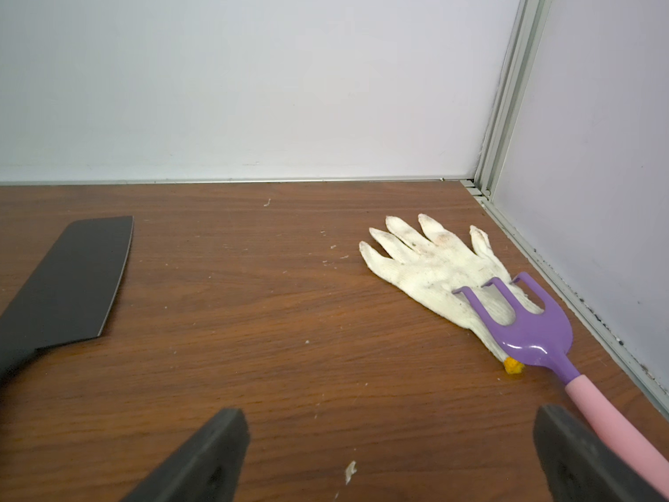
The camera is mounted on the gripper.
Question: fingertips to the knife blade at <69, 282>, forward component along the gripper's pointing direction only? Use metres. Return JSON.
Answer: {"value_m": 0.159}

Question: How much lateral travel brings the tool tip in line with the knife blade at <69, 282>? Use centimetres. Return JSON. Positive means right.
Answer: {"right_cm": -27.8}

